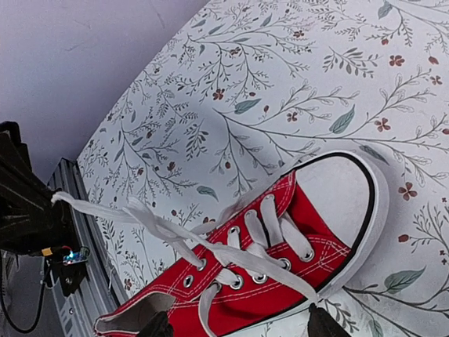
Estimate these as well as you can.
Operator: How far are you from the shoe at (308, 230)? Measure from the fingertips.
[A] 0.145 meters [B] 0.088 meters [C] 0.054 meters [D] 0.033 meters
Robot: [B]
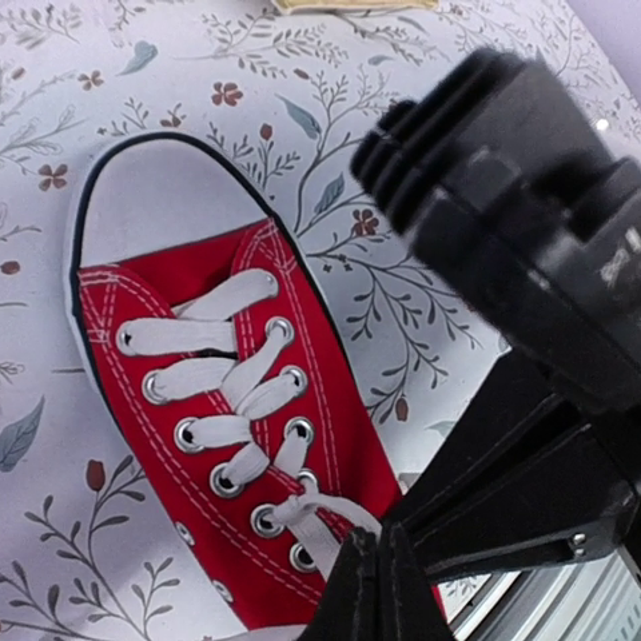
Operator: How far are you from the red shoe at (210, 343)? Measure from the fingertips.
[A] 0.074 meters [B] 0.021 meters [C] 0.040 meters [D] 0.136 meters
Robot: [A]
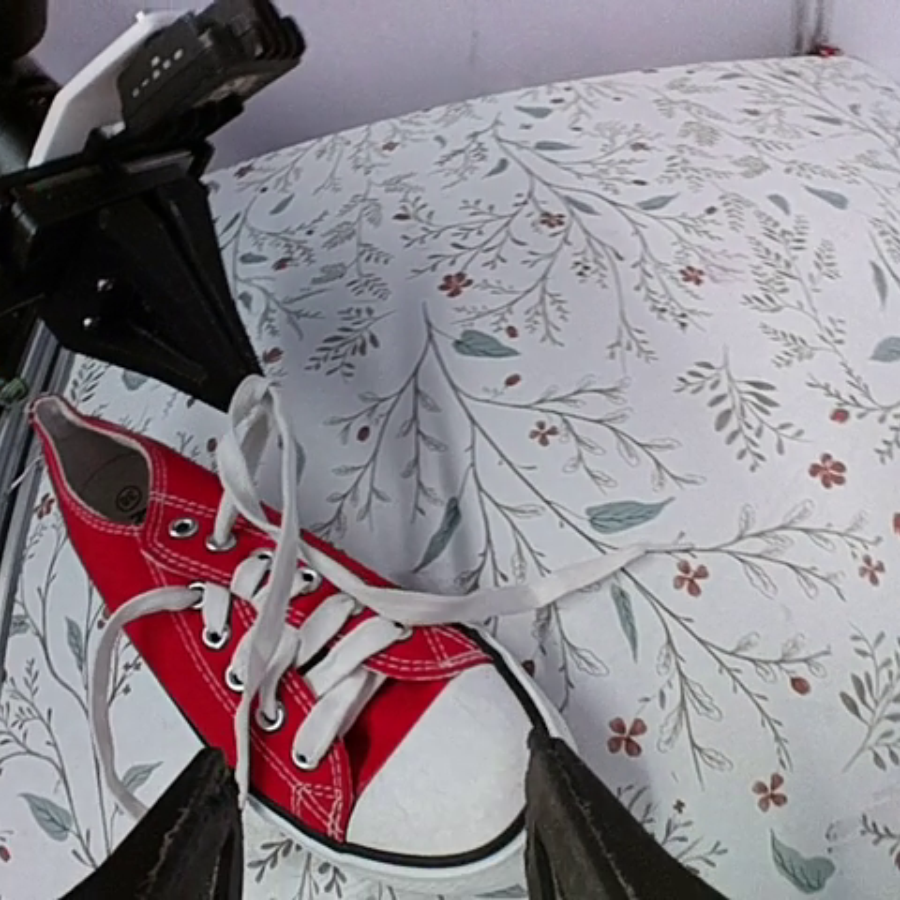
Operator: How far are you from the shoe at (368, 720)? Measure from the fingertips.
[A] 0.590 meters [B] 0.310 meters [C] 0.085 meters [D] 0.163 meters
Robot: [C]
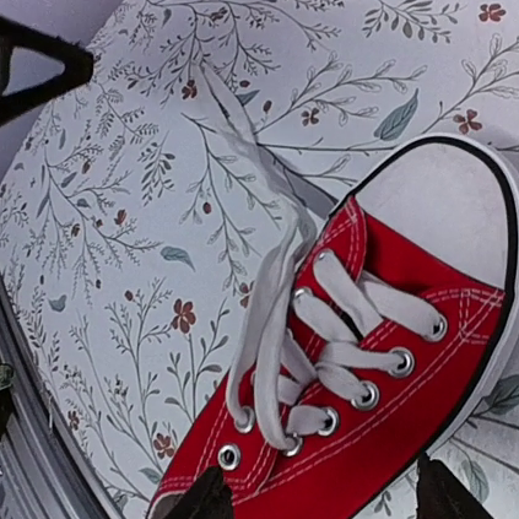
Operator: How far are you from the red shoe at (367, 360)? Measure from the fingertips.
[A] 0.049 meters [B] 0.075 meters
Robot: [A]
